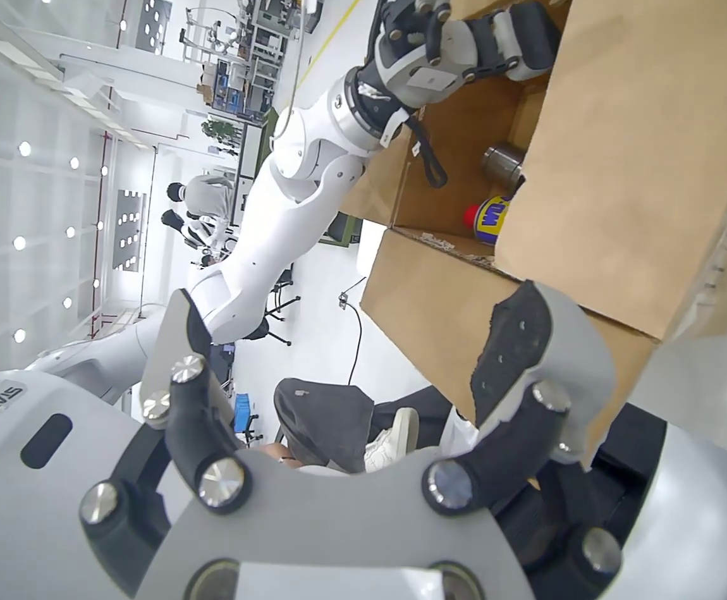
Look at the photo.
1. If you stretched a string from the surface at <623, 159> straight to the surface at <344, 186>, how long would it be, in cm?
24.0 centimetres
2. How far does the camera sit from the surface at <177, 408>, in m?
0.074 metres
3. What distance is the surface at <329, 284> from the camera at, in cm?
254.5 centimetres
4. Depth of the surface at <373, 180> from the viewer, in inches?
17.6 inches
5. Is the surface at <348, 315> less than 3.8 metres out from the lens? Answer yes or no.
yes
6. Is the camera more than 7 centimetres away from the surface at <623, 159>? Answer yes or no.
yes
